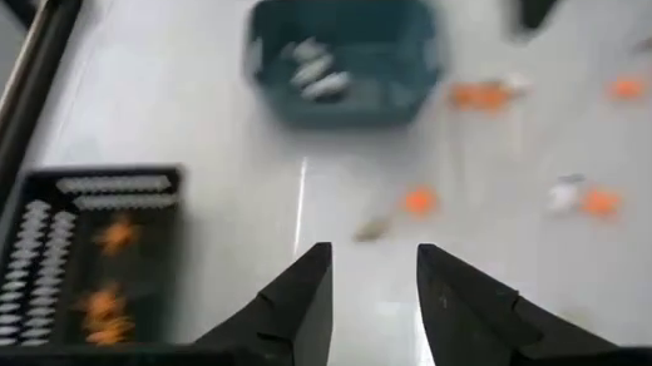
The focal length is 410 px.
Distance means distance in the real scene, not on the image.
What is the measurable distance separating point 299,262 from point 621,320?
30.3cm

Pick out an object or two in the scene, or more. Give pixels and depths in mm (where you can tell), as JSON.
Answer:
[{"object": "blue-grey bin", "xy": [342, 57], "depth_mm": 379}, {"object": "black mesh bin", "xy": [83, 256]}]

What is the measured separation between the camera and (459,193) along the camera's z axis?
0.327 metres

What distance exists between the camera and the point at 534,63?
37.8 centimetres

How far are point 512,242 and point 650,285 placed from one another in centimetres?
10.5

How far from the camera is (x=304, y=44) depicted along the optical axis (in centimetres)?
37.5

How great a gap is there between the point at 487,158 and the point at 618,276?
0.132m

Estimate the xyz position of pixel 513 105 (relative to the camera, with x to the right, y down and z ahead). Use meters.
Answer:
(0.169, -0.069, 0.360)

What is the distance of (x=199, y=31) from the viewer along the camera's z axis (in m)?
0.403

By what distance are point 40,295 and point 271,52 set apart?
0.259 metres

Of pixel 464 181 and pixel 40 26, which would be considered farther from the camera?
pixel 40 26

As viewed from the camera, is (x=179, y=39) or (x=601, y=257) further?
(x=179, y=39)

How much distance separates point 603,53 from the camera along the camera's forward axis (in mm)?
382

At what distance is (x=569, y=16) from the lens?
0.401 meters

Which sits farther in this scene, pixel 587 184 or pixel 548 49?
pixel 548 49

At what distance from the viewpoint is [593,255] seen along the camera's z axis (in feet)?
0.994

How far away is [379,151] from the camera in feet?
1.131

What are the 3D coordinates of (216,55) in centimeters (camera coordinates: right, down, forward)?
(-10.4, -12.1, 39.0)
